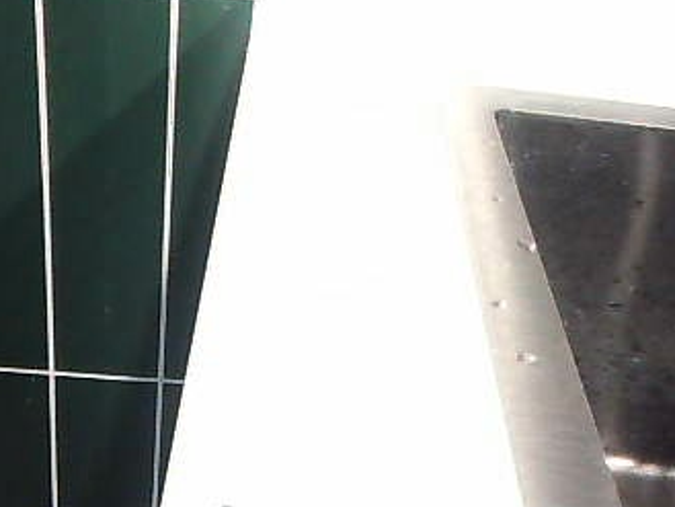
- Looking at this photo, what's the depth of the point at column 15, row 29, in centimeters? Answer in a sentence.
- In camera coordinates, the point at column 15, row 29 has a depth of 53.9 cm.
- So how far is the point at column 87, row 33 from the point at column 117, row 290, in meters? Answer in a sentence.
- In the real scene, the point at column 87, row 33 and the point at column 117, row 290 are separated by 0.189 m, point to point.
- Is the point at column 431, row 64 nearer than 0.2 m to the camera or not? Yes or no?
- no
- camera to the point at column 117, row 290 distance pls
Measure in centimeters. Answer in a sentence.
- Measured from the camera, the point at column 117, row 290 is 64.9 cm away.
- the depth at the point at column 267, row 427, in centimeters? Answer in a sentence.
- The depth of the point at column 267, row 427 is 24.4 cm.
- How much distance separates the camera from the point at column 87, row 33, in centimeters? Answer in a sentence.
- The camera is separated from the point at column 87, row 33 by 54.0 cm.
